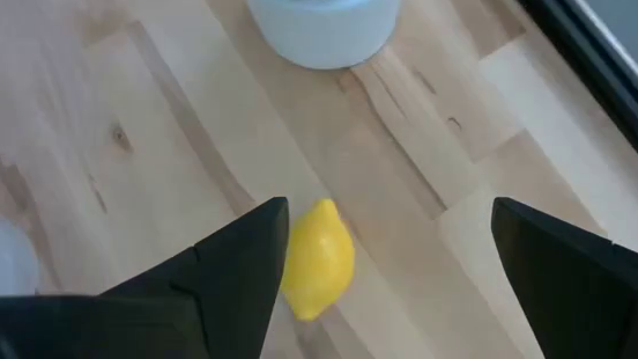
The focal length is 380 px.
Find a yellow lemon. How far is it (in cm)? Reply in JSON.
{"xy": [319, 258], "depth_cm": 19.3}
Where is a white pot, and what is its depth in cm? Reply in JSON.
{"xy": [325, 33], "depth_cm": 20.4}
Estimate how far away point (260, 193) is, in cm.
23.6
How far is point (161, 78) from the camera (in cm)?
24.9
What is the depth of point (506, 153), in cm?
24.6
